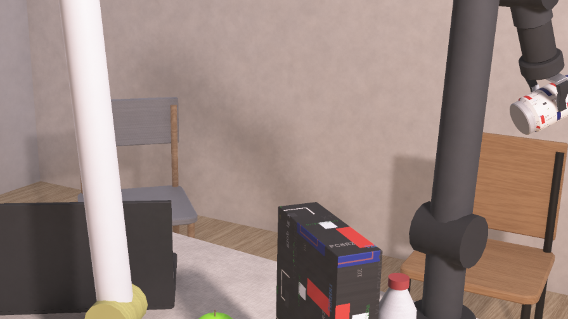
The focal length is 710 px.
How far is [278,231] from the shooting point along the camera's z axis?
978mm

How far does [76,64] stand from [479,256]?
677mm

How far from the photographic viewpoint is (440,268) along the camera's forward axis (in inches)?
44.42

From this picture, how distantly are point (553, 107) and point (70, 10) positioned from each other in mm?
846

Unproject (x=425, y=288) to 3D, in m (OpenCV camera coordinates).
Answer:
(0.230, 0.210, 1.163)

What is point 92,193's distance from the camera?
3.151ft

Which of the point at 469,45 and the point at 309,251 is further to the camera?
the point at 469,45

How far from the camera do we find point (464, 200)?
1098mm

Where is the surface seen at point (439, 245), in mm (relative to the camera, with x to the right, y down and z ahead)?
(241, 133, 1108)

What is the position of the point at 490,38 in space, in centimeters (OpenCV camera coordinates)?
(30.2, -17.7, 104.5)

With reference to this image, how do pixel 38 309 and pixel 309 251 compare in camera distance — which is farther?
pixel 38 309

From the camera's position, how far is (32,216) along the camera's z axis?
113.9 centimetres

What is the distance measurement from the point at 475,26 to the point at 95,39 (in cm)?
53.3

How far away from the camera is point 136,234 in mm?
1175

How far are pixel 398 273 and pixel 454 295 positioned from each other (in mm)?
168

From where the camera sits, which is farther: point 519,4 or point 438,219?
point 519,4

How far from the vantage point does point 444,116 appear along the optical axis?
1087mm

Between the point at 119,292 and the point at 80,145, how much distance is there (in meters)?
0.22

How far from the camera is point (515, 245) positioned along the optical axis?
2533 millimetres

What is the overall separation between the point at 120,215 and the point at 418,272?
150.3cm

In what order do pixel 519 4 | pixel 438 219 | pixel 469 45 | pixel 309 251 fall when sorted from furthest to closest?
pixel 519 4
pixel 438 219
pixel 469 45
pixel 309 251

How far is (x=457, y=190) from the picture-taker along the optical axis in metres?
1.09

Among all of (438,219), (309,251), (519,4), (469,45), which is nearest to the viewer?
(309,251)
